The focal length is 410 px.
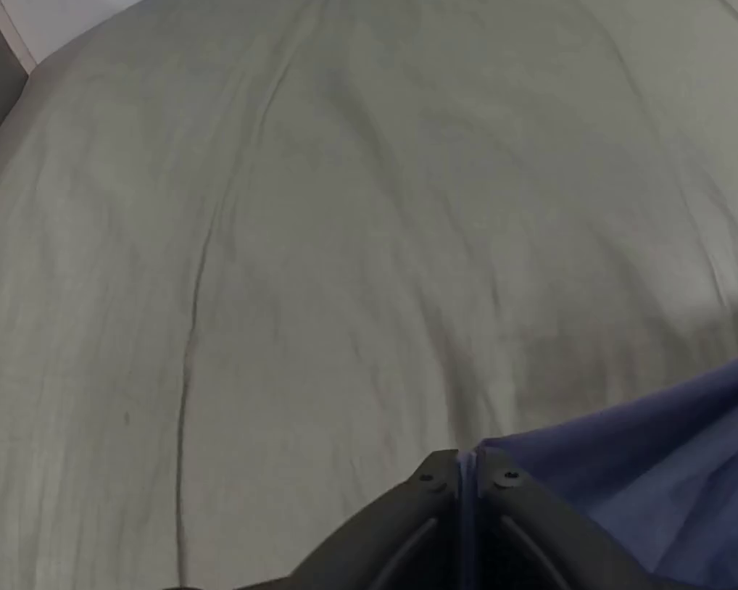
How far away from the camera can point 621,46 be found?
257 mm

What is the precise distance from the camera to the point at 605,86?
0.234 meters

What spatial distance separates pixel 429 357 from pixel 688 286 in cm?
13.3

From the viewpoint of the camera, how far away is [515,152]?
21.7 cm

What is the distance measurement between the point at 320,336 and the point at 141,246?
147 millimetres

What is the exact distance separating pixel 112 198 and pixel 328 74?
7.51 inches

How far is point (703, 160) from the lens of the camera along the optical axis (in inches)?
7.48

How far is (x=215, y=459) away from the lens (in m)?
0.174

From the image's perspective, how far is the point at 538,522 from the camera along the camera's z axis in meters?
0.068

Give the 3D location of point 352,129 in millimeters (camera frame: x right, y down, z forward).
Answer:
(-14, -105, 251)

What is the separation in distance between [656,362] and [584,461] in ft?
0.183

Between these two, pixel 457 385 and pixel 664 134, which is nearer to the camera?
pixel 457 385

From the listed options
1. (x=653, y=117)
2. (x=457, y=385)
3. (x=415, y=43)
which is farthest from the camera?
(x=415, y=43)

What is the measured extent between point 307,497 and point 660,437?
0.151 m

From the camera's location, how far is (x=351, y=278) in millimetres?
200

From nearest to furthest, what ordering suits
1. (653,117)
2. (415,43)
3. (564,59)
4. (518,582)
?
(518,582)
(653,117)
(564,59)
(415,43)

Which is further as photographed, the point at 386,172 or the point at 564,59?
the point at 564,59

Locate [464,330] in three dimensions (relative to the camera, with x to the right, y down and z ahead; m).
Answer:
(0.041, 0.016, 0.176)

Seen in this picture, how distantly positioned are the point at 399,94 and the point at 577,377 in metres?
0.213

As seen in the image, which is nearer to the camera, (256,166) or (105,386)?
(105,386)

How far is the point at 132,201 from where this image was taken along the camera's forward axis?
10.62 inches

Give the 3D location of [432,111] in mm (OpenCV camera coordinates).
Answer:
(37, -118, 246)

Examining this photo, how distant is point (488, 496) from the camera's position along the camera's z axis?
0.081 meters
